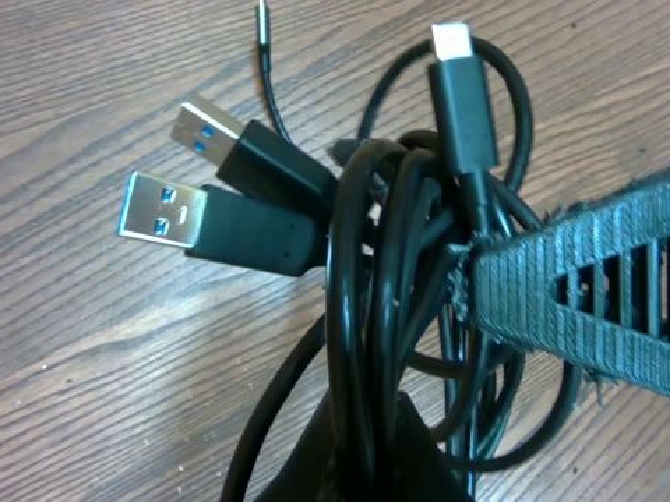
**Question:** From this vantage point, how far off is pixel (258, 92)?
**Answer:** 29.2 centimetres.

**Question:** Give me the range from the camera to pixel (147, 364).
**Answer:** 25.3 centimetres.

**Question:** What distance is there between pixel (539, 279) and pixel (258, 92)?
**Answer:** 24.8 centimetres.

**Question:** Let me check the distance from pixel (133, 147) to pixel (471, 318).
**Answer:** 24.4 centimetres.

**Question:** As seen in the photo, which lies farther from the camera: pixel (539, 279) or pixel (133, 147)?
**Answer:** Pixel (133, 147).

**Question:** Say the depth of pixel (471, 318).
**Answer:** 9.2 centimetres.

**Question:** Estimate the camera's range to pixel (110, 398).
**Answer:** 24.8 centimetres.

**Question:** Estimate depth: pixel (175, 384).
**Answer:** 25.3 centimetres.

